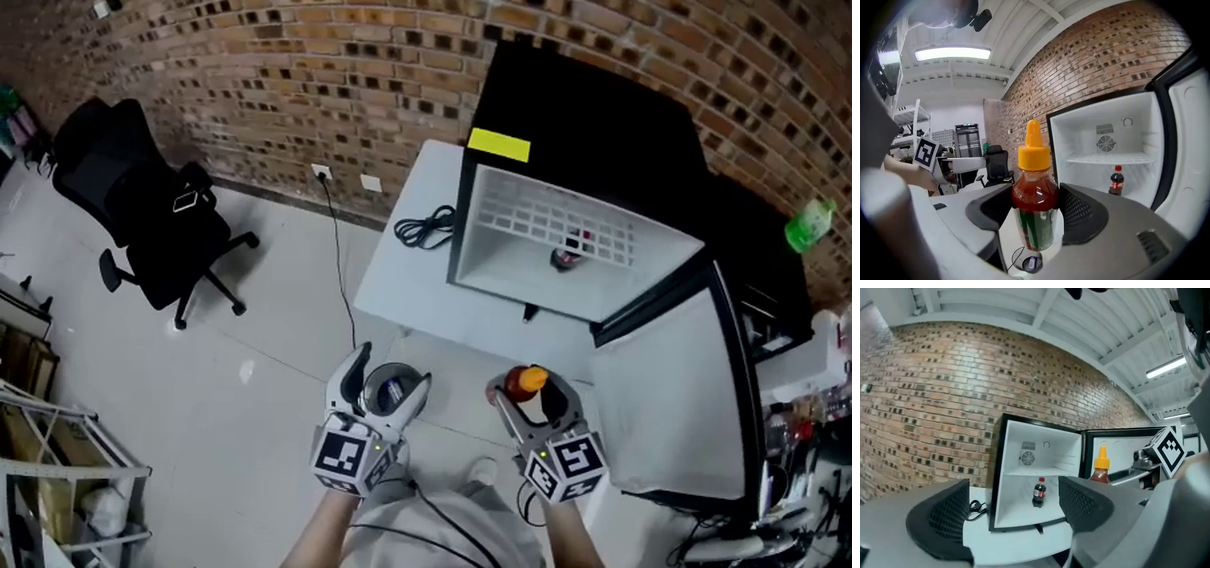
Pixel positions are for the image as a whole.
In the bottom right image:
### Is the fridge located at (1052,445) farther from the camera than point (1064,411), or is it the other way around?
point (1064,411)

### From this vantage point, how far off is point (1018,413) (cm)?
~89.4 centimetres

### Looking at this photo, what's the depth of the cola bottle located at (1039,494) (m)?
~0.484 metres

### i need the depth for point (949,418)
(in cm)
~64.1 centimetres

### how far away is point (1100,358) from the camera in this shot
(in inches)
~70.9 inches

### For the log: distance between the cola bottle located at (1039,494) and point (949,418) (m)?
~0.814 metres

